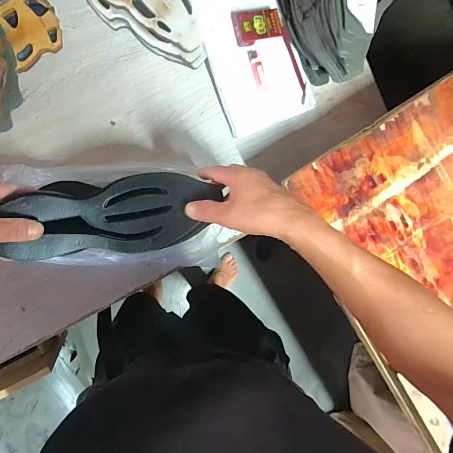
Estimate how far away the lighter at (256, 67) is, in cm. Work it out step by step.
Edges: (252, 49), (263, 90)
Physical size ≈ 8.5 cm
Size in pixels = sqrt((263 - 252)^2 + (90 - 49)^2) = 42 px
Focal length ≈ 330 px
Depth = focal length * physical size / size in pixels = 330 * 8.5 / 42 = 66.8 cm
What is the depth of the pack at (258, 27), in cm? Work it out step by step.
Edges: (233, 31), (280, 19)
Physical size ≈ 9.4 cm
Size in pixels = sqrt((280 - 233)^2 + (31 - 19)^2) = 49 px
Depth = focal length * physical size / size in pixels = 330 * 9.4 / 49 = 63.3 cm
